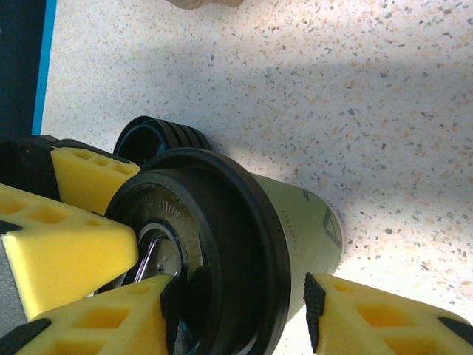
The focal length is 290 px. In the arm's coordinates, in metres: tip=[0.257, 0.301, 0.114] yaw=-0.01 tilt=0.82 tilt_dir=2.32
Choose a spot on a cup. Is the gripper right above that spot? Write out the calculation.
Cup: pixel (310, 221)
Going straight down, the gripper lands at: (241, 288)
Error right in the image: about 0.003 m
Error up in the image: about 0.020 m
Image right, in the arm's axes = (cos(yaw), sin(yaw)) = (cos(-0.01), sin(-0.01)) = (1.000, -0.010)
Image up, in the arm's axes = (-sin(yaw), cos(yaw)) = (0.010, 1.000)
Move = error right * image right + error up * image up = 0.003 * (1.000, -0.010) + 0.020 * (0.010, 1.000) = (0.003, 0.020) m
Goal = tip + move = (0.257, 0.301) + (0.003, 0.020) = (0.260, 0.321) m
Length of the move = sqrt(0.003^2 + 0.020^2) = 0.02022 m
Lined up (within 0.02 m)? 0.02022 >= 0.02, so no
